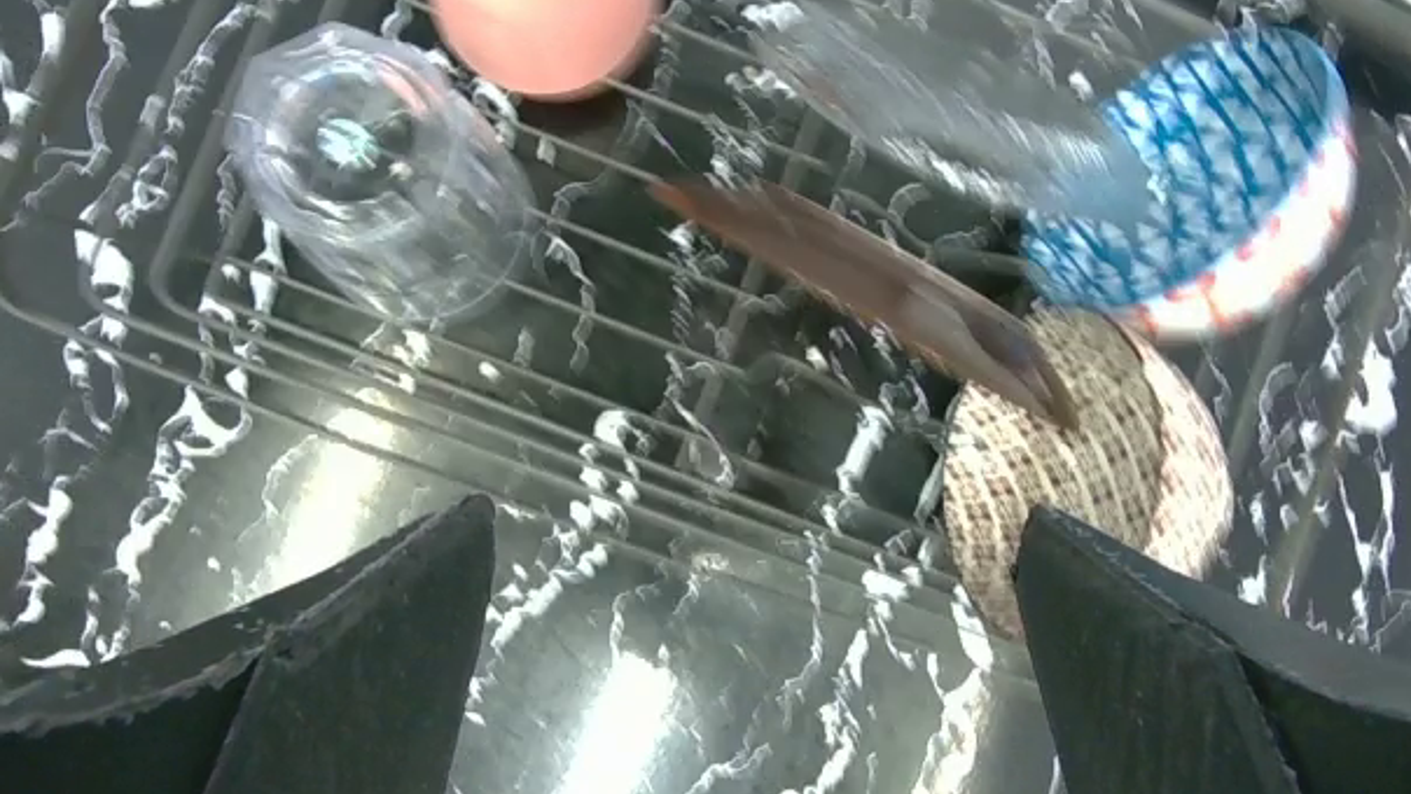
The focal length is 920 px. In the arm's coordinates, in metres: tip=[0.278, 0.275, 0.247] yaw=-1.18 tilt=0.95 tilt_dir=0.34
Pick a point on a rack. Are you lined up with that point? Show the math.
Rack: at (517, 407)
Going straight down, the gripper lands at: (711, 498)
Error right in the picture ≈ -0.079 m
Error up in the picture ≈ 0.038 m
Picture right, in the arm's axes = (cos(yaw), sin(yaw)) = (cos(-1.18), sin(-1.18)) = (0.381, -0.925)
Picture up, in the arm's axes = (-sin(yaw), cos(yaw)) = (0.925, 0.381)
Move = error right · picture right + error up · picture up = -0.079 · (0.381, -0.925) + 0.038 · (0.925, 0.381) = (0.005, 0.088) m
Goal = tip + move = (0.278, 0.275) + (0.005, 0.088) = (0.283, 0.363) m
Length of the move = √(0.005² + 0.088²) = 0.088 m
Lined up (within 0.02 m)? 0.088 ≥ 0.02, so no
